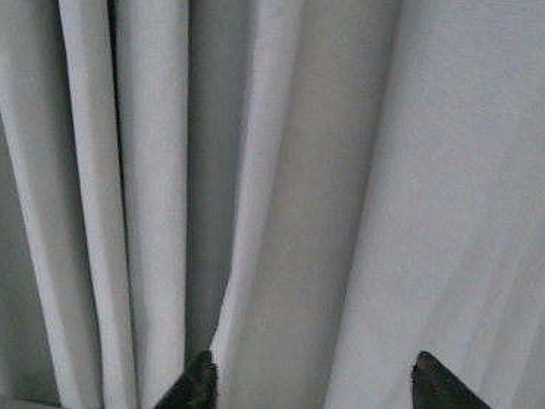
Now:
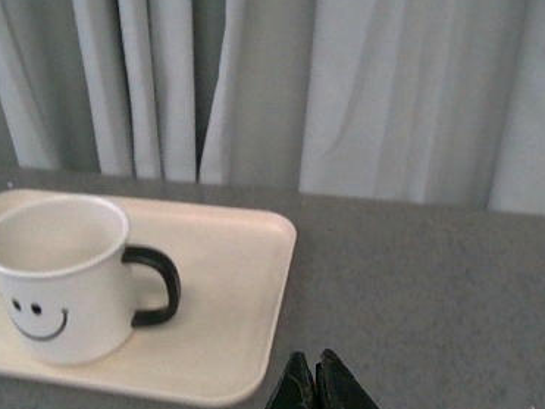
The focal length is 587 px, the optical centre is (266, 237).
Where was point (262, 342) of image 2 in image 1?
out of view
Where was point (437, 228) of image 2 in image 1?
out of view
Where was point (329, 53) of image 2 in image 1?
[375, 324]
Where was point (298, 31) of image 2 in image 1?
[330, 277]
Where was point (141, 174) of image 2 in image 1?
out of view
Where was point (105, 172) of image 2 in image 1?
[63, 405]
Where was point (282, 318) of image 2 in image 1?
out of view
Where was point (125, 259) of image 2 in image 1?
out of view
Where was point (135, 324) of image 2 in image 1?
out of view
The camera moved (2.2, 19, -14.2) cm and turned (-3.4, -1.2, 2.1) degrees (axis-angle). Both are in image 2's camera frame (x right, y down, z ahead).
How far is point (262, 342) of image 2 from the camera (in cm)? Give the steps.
Same point in image 1: out of view, so can't triangulate
Estimated depth ≈ 42.6 cm
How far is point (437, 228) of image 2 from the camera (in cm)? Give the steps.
Same point in image 1: out of view, so can't triangulate
Estimated depth ≈ 56.0 cm
